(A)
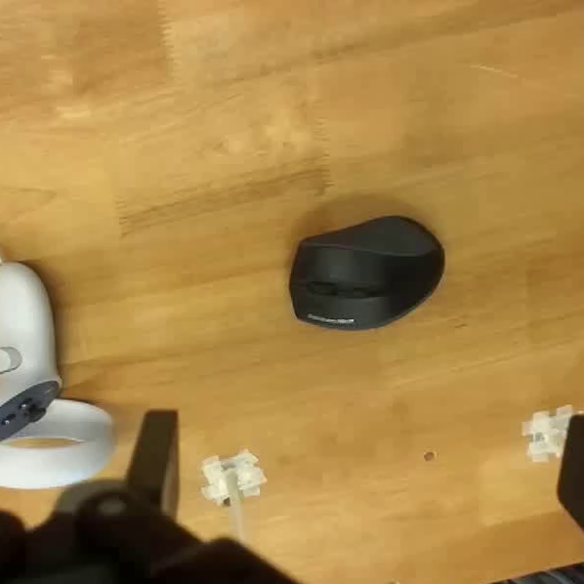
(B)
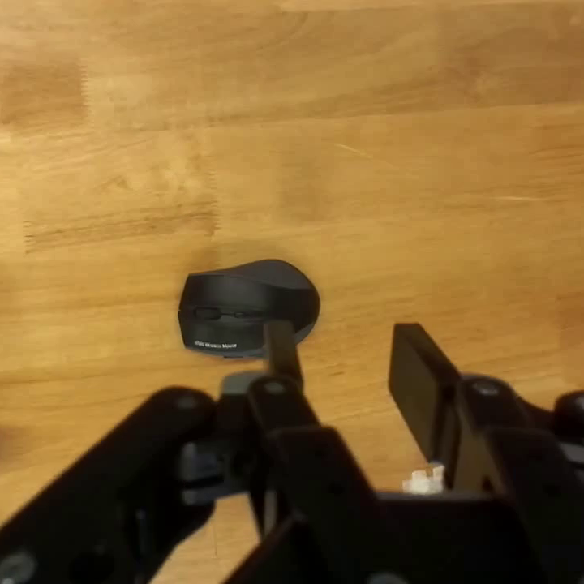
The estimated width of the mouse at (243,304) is 6.6 centimetres.
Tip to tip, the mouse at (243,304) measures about 10.0 centimetres.
